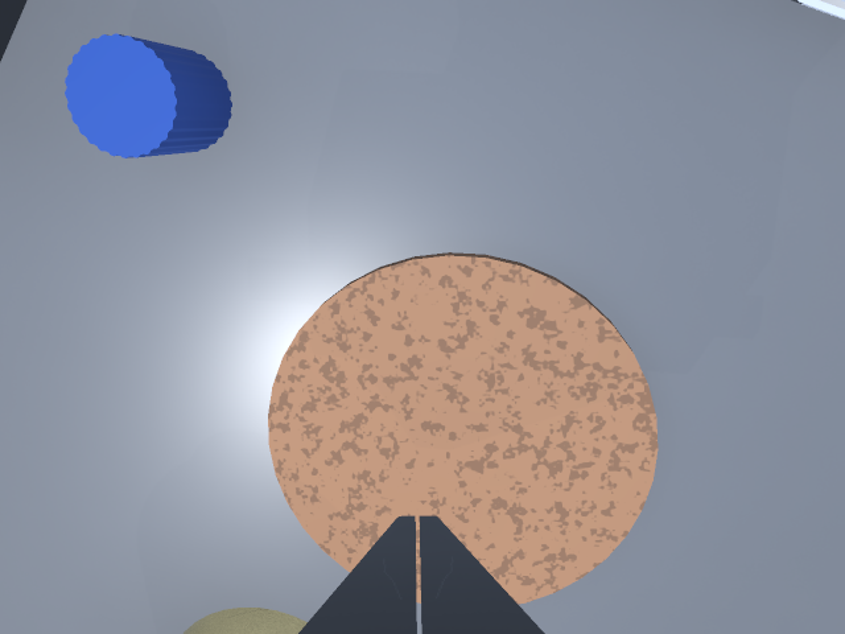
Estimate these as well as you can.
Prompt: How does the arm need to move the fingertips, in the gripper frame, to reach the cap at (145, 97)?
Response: Left: 55 mm, up: 96 mm and forward: 6 mm.

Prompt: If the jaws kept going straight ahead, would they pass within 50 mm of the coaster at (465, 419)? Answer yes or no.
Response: Yes.

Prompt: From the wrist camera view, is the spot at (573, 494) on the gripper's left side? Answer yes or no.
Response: No.

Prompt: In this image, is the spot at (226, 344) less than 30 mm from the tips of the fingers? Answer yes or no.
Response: No.

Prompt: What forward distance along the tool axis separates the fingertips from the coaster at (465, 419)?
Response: 22 mm.

